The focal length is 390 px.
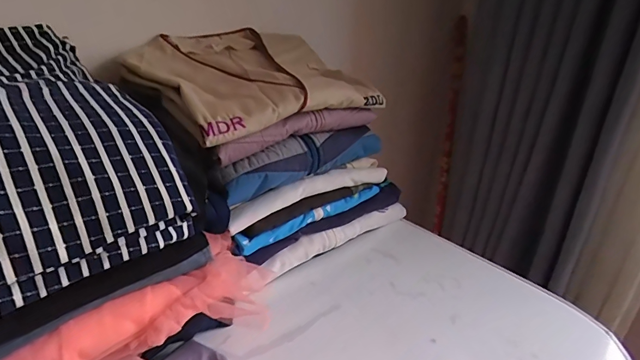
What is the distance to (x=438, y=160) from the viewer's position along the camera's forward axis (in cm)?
108.7

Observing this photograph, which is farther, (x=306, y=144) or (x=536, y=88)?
(x=536, y=88)

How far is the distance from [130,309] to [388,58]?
3.169 feet

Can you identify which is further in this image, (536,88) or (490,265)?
(536,88)

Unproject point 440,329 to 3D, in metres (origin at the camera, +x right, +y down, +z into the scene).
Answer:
(0.139, 0.172, 0.451)

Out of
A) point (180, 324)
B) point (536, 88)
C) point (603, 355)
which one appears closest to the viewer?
point (180, 324)

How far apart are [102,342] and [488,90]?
2.822 ft

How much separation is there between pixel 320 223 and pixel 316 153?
4.63 inches

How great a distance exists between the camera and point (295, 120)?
474 mm

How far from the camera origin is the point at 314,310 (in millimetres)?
475

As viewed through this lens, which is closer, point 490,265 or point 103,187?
point 103,187

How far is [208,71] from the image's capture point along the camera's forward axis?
1.677 feet

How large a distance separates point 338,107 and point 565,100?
0.55 metres

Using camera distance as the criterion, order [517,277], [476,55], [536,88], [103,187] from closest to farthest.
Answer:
[103,187] < [517,277] < [536,88] < [476,55]

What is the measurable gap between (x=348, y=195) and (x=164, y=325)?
33.0 cm

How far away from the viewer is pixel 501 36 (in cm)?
84.1

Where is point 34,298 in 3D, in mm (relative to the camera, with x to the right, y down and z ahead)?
(-178, 73, 244)

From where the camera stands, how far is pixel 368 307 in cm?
48.1

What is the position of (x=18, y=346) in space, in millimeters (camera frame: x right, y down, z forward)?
(-219, 121, 285)

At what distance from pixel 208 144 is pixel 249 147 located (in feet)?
0.18

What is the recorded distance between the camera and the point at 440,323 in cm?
46.1

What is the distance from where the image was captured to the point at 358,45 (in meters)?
1.18

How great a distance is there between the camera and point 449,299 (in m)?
0.50
